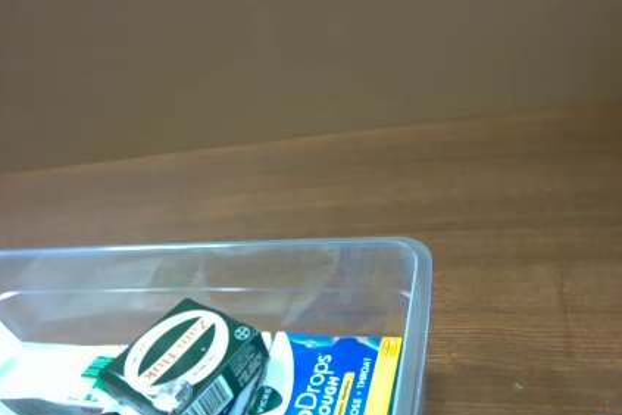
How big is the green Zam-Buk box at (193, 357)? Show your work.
Physical size ≈ 6.3 cm
Edges: (142, 412), (231, 318)
Size in pixels = √((231 − 142)² + (412 − 318)²) = 129 px
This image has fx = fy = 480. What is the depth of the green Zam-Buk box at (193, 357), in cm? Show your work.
Depth = focal length × physical size / size in pixels = 480 × 6.3 / 129 = 23.4 cm
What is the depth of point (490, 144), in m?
0.525
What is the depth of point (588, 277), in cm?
34.3
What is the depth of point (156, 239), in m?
0.488
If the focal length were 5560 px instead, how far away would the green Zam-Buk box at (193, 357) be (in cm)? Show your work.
Depth = focal length × physical size / size in pixels = 5560 × 6.3 / 129 = 271.5 cm
